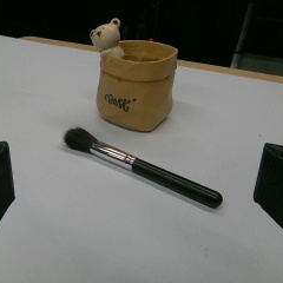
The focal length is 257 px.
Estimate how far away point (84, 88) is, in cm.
37.9
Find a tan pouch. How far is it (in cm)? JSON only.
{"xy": [134, 89], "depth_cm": 24.5}
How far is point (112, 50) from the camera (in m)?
0.25
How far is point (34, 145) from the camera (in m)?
0.26
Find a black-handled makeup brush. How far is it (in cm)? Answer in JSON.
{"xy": [144, 169], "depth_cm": 20.9}
